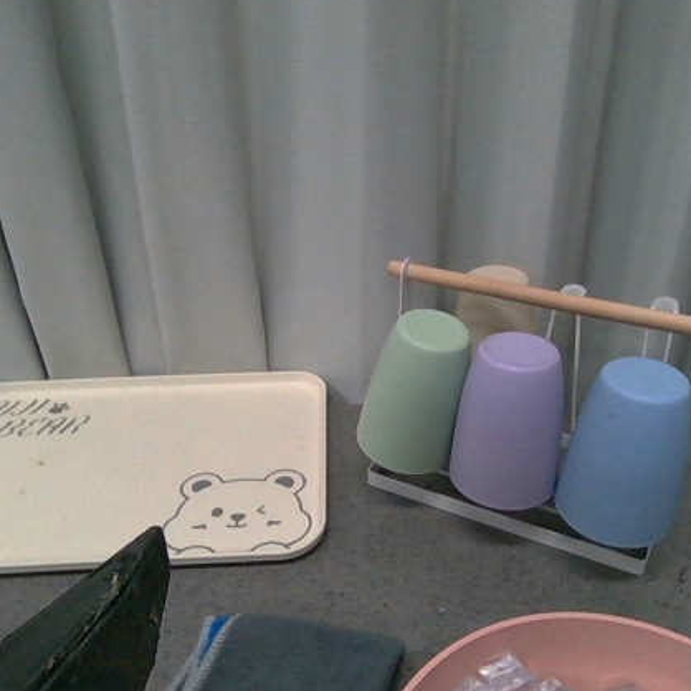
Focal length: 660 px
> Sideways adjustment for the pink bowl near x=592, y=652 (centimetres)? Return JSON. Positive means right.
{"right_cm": 10.0}
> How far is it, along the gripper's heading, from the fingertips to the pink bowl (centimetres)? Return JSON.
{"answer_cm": 13.9}
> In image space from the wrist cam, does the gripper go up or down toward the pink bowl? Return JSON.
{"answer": "down"}
